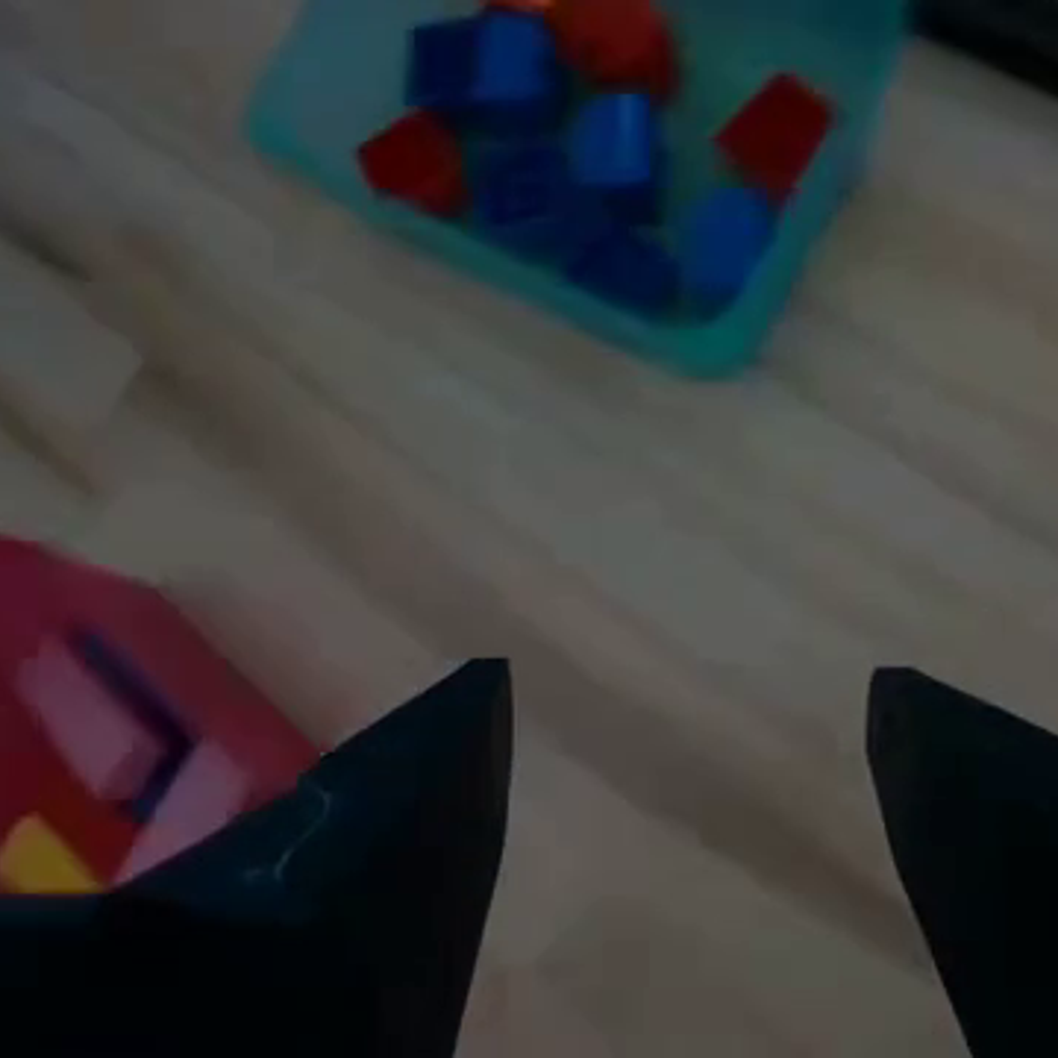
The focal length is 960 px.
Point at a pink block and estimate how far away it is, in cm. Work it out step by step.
Location: (110, 747)
Endpoints: (56, 751), (110, 697)
Span in the image = sqrt((110 - 56)^2 + (751 - 697)^2) = 76 px
Physical span: about 2.6 cm
Distance from the camera = focal length * physical span / span in the image = 960 * 2.6 / 76 = 32.8 cm
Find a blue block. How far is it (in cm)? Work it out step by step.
Location: (730, 218)
Endpoints: (689, 295), (751, 188)
Span in the image = sqrt((751 - 689)^2 + (295 - 188)^2) = 124 px
Physical span: about 3.9 cm
Distance from the camera = focal length * physical span / span in the image = 960 * 3.9 / 124 = 30.2 cm
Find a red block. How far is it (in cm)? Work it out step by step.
Location: (768, 142)
Endpoints: (742, 175), (819, 98)
Span in the image = sqrt((819 - 742)^2 + (175 - 98)^2) = 109 px
Physical span: about 3.4 cm
Distance from the camera = focal length * physical span / span in the image = 960 * 3.4 / 109 = 29.9 cm
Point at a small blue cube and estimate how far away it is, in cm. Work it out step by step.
Location: (618, 163)
Endpoints: (617, 95), (617, 210)
Span in the image = 210 - 95 = 115 px
Physical span: about 3.7 cm
Distance from the camera = focal length * physical span / span in the image = 960 * 3.7 / 115 = 30.9 cm
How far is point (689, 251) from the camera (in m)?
0.301
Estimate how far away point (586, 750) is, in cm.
31.7
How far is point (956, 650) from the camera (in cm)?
29.6
